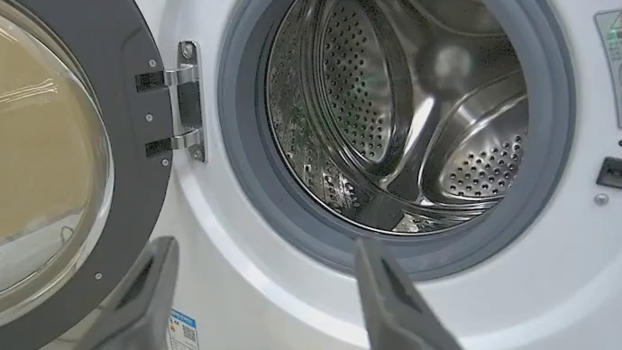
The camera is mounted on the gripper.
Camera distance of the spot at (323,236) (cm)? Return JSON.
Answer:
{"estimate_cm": 51}
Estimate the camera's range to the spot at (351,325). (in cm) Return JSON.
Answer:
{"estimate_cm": 51}
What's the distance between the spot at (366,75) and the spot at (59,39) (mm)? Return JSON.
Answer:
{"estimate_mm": 534}
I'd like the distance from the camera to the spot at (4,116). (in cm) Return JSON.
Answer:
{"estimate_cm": 35}
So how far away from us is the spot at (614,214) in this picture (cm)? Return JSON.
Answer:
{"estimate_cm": 35}
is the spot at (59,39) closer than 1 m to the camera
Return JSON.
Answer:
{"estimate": true}
